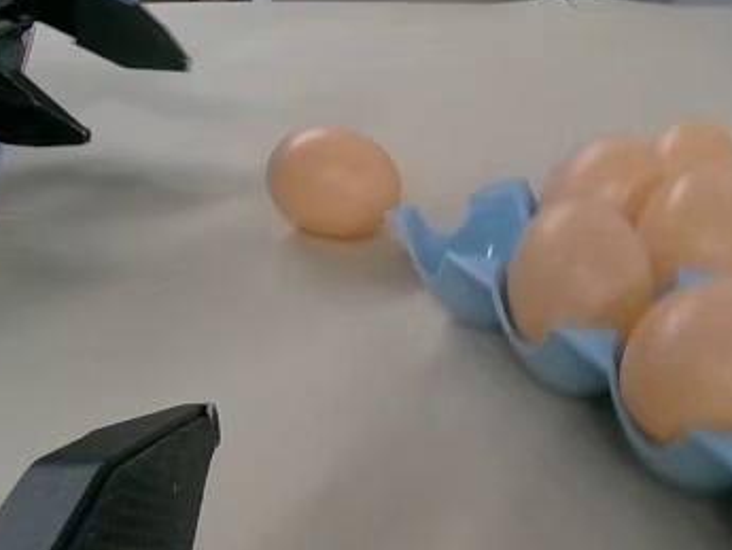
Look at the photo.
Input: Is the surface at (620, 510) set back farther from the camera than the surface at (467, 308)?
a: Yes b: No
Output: b: No
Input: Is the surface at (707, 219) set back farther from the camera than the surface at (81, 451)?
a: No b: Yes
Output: b: Yes
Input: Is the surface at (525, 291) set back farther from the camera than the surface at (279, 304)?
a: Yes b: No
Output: b: No
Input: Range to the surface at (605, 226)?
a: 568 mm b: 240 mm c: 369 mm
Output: b: 240 mm
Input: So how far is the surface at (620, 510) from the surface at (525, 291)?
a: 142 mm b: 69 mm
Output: b: 69 mm
